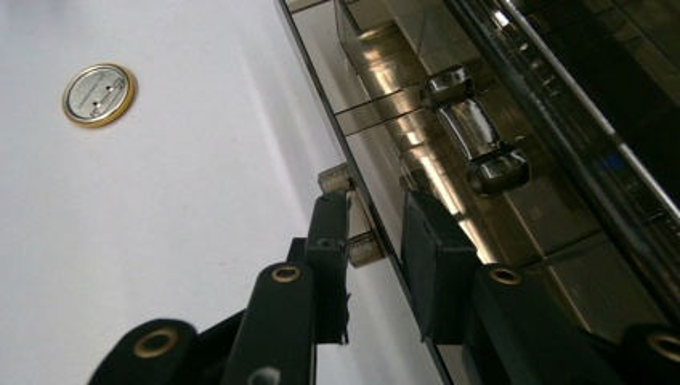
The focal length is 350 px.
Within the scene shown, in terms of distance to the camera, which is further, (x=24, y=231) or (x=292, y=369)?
(x=24, y=231)

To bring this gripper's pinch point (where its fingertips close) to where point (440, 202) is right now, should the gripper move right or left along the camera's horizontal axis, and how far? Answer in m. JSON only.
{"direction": "right", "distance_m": 0.018}

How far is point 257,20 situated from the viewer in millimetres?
220

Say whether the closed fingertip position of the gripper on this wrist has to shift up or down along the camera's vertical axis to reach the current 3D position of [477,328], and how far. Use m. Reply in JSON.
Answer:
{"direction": "down", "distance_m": 0.021}

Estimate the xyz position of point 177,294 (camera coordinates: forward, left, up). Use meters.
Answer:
(0.167, 0.078, -0.049)

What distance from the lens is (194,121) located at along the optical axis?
0.20 m

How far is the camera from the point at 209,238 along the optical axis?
0.17 meters

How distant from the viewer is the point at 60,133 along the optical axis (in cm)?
20.7

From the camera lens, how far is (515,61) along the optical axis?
72 mm

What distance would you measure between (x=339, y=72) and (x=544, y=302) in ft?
0.55

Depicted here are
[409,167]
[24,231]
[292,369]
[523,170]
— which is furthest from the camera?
[24,231]

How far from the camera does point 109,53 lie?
0.737ft

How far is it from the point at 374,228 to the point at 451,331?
0.03 meters

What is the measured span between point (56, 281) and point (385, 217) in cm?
16.9

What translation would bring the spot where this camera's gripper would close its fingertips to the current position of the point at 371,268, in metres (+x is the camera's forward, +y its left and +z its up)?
(0.048, -0.006, -0.028)

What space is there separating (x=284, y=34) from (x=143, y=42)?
94 mm

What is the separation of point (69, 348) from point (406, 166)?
0.18m

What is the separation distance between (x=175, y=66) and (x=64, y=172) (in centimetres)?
8.8

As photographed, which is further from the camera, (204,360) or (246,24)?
(246,24)

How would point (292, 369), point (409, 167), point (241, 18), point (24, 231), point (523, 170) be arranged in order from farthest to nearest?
1. point (241, 18)
2. point (24, 231)
3. point (409, 167)
4. point (523, 170)
5. point (292, 369)

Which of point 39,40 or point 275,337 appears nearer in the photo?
point 275,337

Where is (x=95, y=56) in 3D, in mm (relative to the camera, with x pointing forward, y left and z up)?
(225, 159, 88)

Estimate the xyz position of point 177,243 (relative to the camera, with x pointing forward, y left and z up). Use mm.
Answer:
(176, 82, -26)

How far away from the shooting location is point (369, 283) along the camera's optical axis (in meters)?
0.16

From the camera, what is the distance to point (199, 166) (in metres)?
0.19

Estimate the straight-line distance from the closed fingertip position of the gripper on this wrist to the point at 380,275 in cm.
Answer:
5.7

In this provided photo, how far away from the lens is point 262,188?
0.592 feet
